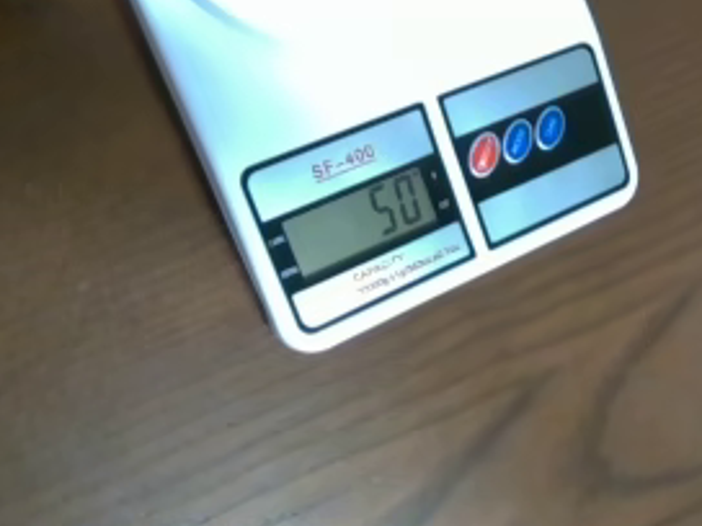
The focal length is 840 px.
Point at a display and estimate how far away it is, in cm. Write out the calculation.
Pixel: (383, 212)
Edge pixels: (293, 250), (426, 193)
Size in pixels = √((426 − 293)² + (250 − 193)²) = 145 px
Actual size ≈ 4.9 cm
Depth = focal length × actual size ÷ size in pixels = 840 × 4.9 ÷ 145 = 28.4 cm
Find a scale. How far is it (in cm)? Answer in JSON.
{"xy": [383, 58], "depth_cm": 27.2}
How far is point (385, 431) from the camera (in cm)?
29.1
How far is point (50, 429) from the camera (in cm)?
25.1
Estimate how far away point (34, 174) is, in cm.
25.3
